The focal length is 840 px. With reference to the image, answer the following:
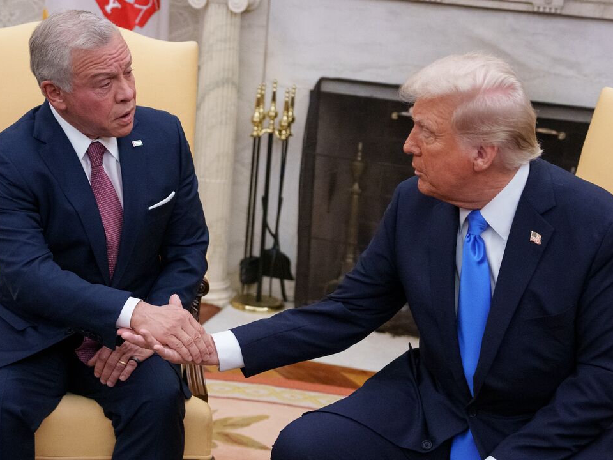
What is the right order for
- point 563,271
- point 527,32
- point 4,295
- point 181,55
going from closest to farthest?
point 563,271 < point 4,295 < point 181,55 < point 527,32

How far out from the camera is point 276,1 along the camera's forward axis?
4.26 metres

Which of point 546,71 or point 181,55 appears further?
point 546,71

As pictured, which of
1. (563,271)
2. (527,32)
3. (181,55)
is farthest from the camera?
(527,32)

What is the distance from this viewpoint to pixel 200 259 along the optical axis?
2.26 m

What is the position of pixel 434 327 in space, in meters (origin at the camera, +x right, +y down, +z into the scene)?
(0.29, 0.22, 1.91)

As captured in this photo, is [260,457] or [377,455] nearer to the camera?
[377,455]

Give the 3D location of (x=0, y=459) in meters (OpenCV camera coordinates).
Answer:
(-0.68, 0.51, 1.85)

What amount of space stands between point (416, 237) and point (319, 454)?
0.54 meters

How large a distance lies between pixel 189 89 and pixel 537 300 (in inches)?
50.5

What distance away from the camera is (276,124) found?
439 centimetres

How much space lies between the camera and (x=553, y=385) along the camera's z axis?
6.10ft

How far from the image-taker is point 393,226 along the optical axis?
2037 mm

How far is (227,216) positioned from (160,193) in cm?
222

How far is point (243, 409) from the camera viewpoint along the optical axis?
3.19m

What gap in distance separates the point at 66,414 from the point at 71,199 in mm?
521

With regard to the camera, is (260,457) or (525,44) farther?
(525,44)

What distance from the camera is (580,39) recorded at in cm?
408

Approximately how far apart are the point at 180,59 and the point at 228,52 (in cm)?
165

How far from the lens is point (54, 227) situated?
81.9 inches

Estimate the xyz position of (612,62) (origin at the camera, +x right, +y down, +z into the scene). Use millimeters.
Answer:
(1453, -797, 4072)

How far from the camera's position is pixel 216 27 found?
4163mm

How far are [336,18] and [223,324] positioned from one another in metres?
1.62
